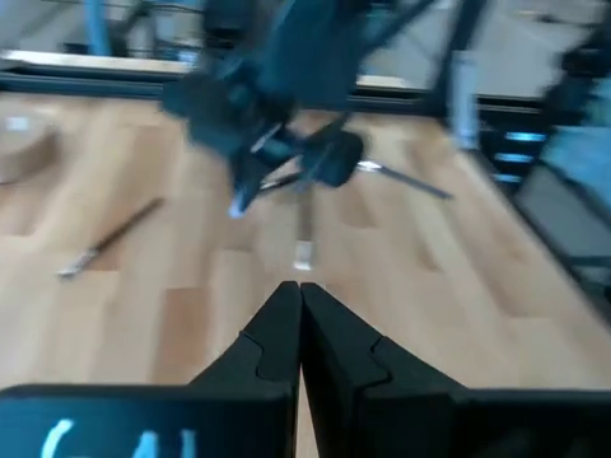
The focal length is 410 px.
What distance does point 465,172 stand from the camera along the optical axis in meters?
0.600

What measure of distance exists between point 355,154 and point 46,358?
29.1 centimetres

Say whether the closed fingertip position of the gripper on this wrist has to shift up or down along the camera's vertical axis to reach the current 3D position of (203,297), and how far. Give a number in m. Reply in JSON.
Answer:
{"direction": "down", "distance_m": 0.039}

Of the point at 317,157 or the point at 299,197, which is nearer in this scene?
the point at 317,157

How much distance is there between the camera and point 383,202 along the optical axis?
510 mm

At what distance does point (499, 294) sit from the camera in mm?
415

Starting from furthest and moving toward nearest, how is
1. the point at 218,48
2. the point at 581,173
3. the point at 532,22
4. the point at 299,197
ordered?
the point at 532,22
the point at 581,173
the point at 218,48
the point at 299,197

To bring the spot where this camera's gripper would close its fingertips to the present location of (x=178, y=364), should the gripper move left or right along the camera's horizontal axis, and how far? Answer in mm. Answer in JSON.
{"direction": "left", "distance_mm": 95}

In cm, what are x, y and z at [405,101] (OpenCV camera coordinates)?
(17.1, -22.2, 73.5)

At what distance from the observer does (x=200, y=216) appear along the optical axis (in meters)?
0.437

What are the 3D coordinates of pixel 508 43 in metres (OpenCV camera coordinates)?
(2.031, -1.865, 4.344)

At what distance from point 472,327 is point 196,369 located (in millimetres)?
240

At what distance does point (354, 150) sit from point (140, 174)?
272 millimetres

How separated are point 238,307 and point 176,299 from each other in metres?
0.054

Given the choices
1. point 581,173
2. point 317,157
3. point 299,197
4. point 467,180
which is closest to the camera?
point 317,157

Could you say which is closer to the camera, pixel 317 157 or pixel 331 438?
pixel 331 438

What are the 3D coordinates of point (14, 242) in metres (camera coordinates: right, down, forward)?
(-0.277, 0.013, 0.367)

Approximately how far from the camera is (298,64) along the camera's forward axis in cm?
25.4

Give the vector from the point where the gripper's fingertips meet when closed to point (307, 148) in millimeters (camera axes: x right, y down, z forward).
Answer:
(1, -86, 228)

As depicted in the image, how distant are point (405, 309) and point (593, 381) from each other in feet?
0.504

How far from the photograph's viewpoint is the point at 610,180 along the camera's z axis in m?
2.505

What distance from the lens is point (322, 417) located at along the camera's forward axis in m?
0.081

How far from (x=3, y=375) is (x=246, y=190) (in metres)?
0.246

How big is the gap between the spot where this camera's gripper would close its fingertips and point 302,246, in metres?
0.316

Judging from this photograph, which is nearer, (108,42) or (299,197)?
(299,197)

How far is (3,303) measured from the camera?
12.41 inches

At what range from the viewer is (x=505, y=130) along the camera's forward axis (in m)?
0.774
